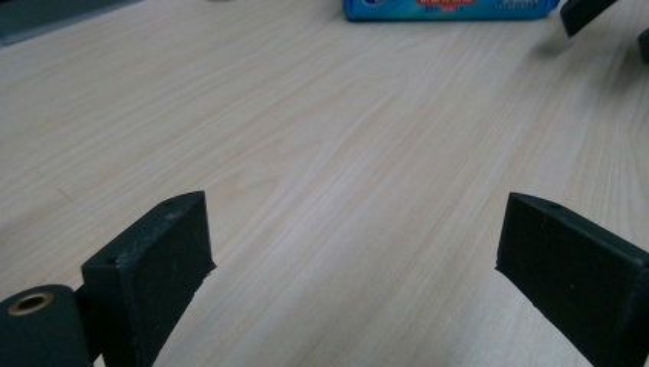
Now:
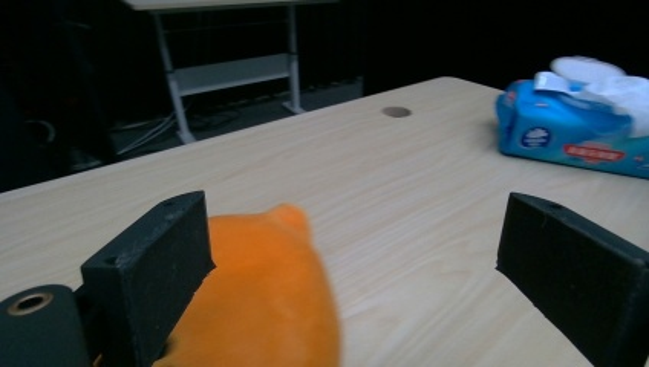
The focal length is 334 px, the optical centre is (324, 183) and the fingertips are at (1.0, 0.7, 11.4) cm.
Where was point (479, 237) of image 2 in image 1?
[301, 129]
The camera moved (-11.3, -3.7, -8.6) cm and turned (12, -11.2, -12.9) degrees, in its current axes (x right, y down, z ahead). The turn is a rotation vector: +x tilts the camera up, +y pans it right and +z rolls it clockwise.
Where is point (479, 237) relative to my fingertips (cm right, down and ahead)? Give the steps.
Match in image 1: (301, 129)
Lens distortion: small
Without the rotation = (301, 129) rotated by (-12, 11.2, 12.9) degrees = (371, 203)
Shift in x = 371 − 479 = -108 px
Pixels from centre = 371 − 324 = 47 px
Depth = (focal length × move right − pixels from centre × move ahead) ÷ shift = (334 × (-11.3) − 47 × (-8.6)) ÷ (-108) = (-3774.2 − (-404.2)) ÷ (-108) = -3370 ÷ (-108) = 31.2 cm
Right of the camera = (x − centre x) × depth ÷ focal length = (479 − 324) × 31.2 ÷ 334 = 14.5 cm
Down from the camera = (y − centre y) × depth ÷ focal length = (237 − 183) × 31.2 ÷ 334 = 5.0 cm
Offset = (right, down, depth) − fingertips = (14.5, 5.0, 31.2) − (1.0, 0.7, 11.4) = (13.5, 4.3, 19.8) cm
Is that point where the fingertips would close? no
